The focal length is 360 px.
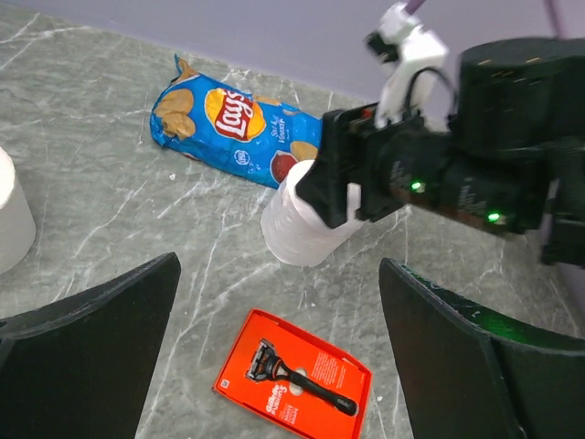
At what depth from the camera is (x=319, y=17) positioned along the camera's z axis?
606mm

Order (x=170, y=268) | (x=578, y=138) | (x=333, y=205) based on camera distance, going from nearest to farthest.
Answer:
(x=170, y=268) < (x=578, y=138) < (x=333, y=205)

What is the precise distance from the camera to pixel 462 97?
20.7cm

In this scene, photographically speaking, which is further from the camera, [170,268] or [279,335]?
[279,335]

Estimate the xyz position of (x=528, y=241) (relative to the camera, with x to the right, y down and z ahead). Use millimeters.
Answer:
(504, 42, 751)

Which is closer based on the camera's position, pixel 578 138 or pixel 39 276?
pixel 578 138

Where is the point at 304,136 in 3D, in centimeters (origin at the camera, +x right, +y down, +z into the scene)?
(2.2, -13.9, 58.7)

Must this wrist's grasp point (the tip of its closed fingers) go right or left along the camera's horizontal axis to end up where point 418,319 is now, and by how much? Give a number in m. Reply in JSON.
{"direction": "right", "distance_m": 0.043}

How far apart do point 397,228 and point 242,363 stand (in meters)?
0.353

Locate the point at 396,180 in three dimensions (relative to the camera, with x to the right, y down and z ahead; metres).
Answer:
(0.081, -0.032, 0.276)

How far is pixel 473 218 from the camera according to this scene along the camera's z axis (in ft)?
0.782

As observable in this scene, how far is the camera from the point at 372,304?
1.689 feet

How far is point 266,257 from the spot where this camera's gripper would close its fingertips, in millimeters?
338

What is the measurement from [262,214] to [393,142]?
26.0 cm

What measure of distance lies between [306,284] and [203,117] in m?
0.274

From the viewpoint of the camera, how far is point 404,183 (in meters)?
0.271

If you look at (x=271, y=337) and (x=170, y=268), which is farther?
(x=271, y=337)

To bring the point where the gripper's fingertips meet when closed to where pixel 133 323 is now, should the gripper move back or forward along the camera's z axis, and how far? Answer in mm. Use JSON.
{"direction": "back", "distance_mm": 41}

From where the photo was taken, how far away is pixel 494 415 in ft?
0.218

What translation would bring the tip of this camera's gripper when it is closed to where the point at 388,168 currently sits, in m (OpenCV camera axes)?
(0.082, -0.059, 0.130)

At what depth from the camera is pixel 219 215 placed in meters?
0.488

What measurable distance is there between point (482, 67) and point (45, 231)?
43.5cm

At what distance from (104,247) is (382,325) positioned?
375mm

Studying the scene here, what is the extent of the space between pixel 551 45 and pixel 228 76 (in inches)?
21.34

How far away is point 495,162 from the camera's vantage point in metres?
0.225

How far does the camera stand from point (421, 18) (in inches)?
24.71

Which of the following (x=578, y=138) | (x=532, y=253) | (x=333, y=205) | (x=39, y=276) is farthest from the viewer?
(x=532, y=253)
